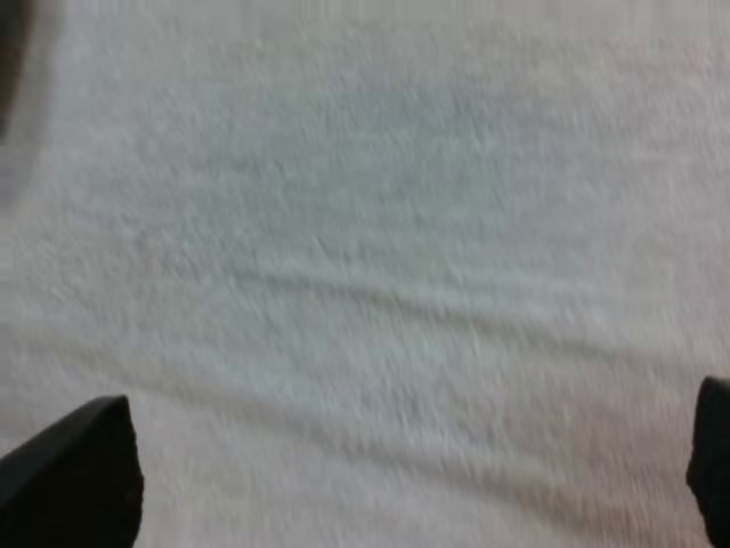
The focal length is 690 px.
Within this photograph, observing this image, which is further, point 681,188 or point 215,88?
point 215,88

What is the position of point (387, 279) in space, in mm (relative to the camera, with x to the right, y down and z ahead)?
(7, -3, 360)

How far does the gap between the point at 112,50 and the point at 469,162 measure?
0.257 meters

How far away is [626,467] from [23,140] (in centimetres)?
41.7

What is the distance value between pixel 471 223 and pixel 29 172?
0.297 m

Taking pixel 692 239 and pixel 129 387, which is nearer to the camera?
pixel 692 239

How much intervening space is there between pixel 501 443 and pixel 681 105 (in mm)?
181

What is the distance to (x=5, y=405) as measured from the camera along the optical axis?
1.376 feet

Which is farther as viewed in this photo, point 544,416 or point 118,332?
point 118,332

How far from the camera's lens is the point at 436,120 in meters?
0.372

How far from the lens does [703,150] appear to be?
324 millimetres

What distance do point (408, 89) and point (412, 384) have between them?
0.527ft

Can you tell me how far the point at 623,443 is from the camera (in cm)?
30.5

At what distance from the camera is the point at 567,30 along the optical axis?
0.359 metres

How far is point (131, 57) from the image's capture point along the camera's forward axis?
451 mm

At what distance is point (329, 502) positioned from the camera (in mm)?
342

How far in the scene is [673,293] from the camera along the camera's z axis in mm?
314

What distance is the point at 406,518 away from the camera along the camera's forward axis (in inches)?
12.91

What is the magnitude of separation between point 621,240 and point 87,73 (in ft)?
1.156

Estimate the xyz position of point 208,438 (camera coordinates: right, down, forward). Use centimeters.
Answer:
(-8.8, 8.2, 37.2)

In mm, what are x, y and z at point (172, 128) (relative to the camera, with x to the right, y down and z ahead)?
(-123, -96, 428)
